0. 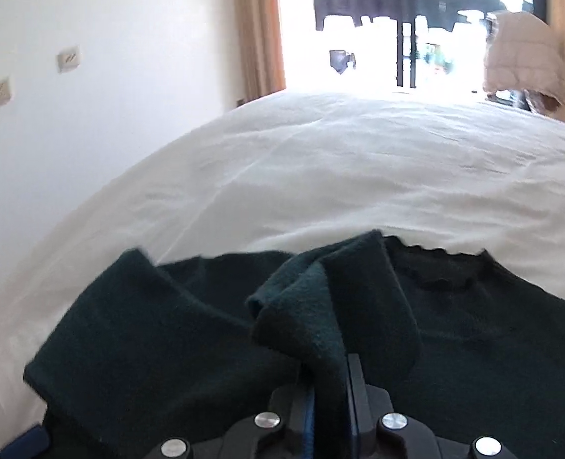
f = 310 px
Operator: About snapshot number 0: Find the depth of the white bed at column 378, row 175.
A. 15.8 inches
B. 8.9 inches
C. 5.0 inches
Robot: A
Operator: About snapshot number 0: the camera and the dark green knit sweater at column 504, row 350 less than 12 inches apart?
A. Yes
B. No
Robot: A
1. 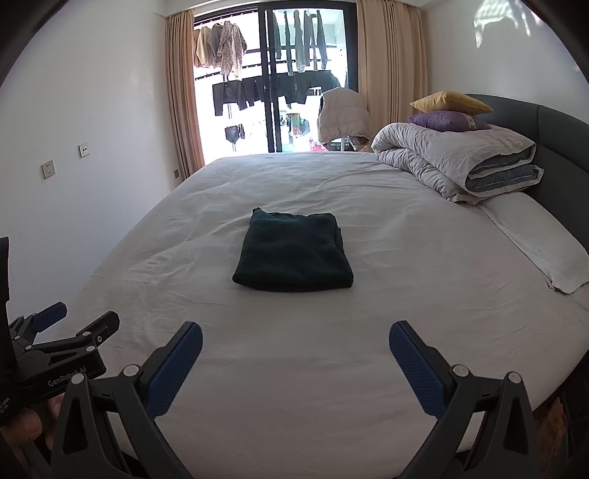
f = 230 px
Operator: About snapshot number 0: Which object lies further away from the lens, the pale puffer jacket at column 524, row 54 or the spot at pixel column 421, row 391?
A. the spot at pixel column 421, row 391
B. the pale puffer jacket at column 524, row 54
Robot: B
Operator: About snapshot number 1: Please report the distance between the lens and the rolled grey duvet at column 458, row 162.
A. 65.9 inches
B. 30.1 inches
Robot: B
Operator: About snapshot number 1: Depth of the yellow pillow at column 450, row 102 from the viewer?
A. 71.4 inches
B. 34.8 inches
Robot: B
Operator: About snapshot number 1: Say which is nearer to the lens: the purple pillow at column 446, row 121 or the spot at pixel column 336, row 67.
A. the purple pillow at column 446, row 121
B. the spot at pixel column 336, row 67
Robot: A
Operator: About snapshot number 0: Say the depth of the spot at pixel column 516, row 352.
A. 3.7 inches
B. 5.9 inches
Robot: B
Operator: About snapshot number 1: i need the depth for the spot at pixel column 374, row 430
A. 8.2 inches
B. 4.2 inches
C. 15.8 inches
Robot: A
